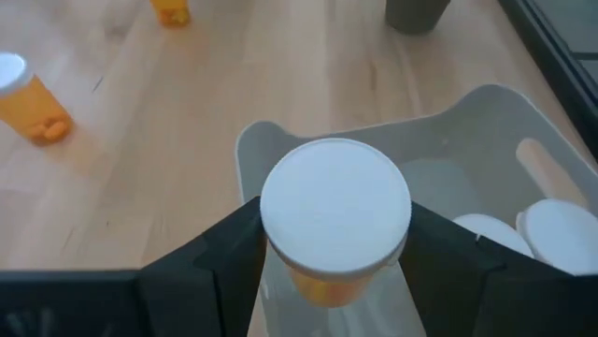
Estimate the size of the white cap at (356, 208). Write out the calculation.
True size ≈ 4.5 cm
Edge pixels: (261, 208), (410, 208)
Size in the image = 410 − 261 = 149 px
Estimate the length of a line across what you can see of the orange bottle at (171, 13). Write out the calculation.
True size ≈ 3.7 cm
Edge pixels: (156, 13), (189, 13)
Size in the image = 189 − 156 = 33 px
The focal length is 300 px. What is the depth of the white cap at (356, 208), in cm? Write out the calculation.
Depth = focal length × true size ÷ size in the image = 300 × 4.5 ÷ 149 = 9.1 cm
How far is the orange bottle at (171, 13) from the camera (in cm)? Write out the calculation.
Depth = focal length × true size ÷ size in the image = 300 × 3.7 ÷ 33 = 33.6 cm
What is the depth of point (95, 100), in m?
0.295
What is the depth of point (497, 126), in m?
0.228
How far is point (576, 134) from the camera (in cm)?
28.7
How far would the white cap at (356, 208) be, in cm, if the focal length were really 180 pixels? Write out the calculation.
Depth = focal length × true size ÷ size in the image = 180 × 4.5 ÷ 149 = 5.4 cm
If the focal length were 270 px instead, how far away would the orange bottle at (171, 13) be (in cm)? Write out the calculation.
Depth = focal length × true size ÷ size in the image = 270 × 3.7 ÷ 33 = 30.3 cm
